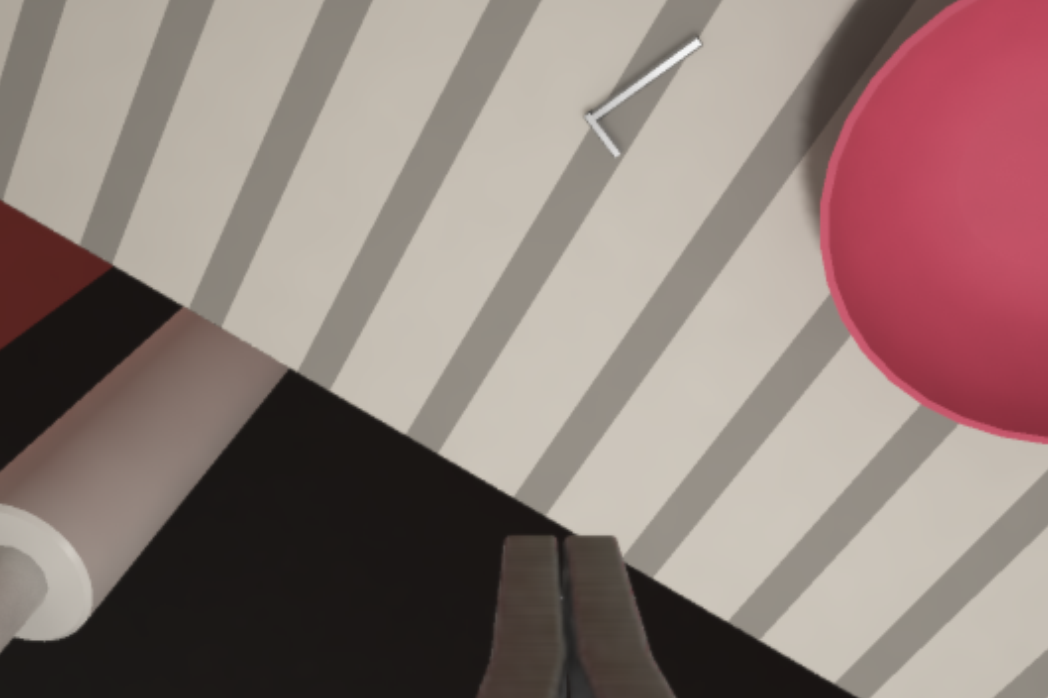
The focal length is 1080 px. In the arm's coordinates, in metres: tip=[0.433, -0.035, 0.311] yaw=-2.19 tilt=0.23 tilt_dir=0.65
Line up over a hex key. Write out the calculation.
Hex key: pixel (632, 90)
Going straight down, the gripper lands at: (677, 83)
Error right in the image ≈ -0.016 m
Error up in the image ≈ -0.002 m
Image right, in the arm's axes = (cos(yaw), sin(yaw)) = (cos(-2.19), sin(-2.19)) = (-0.580, -0.814)
Image up, in the arm's axes = (-sin(yaw), cos(yaw)) = (0.814, -0.580)
Move = error right × image right + error up × image up = -0.016 × (-0.580, -0.814) + (-0.002) × (0.814, -0.580) = (0.008, 0.014) m
Goal = tip + move = (0.433, -0.035) + (0.008, 0.014) = (0.441, -0.021) m
Length of the move = √(0.008² + 0.014²) = 0.016 m
Already lined up (within 0.02 m)? 0.016 < 0.02, so yes
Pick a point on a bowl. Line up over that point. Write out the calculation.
Bowl: pixel (993, 207)
Going straight down, the gripper lands at: (677, 83)
Error right in the image ≈ 0.119 m
Error up in the image ≈ -0.040 m
Image right, in the arm's axes = (cos(yaw), sin(yaw)) = (cos(-2.19), sin(-2.19)) = (-0.580, -0.814)
Image up, in the arm's axes = (-sin(yaw), cos(yaw)) = (0.814, -0.580)
Move = error right × image right + error up × image up = 0.119 × (-0.580, -0.814) + (-0.040) × (0.814, -0.580) = (-0.102, -0.074) m
Goal = tip + move = (0.433, -0.035) + (-0.102, -0.074) = (0.331, -0.109) m
Length of the move = √((-0.102)² + (-0.074)²) = 0.126 m
Already lined up (within 0.02 m)? 0.126 ≥ 0.02, so no
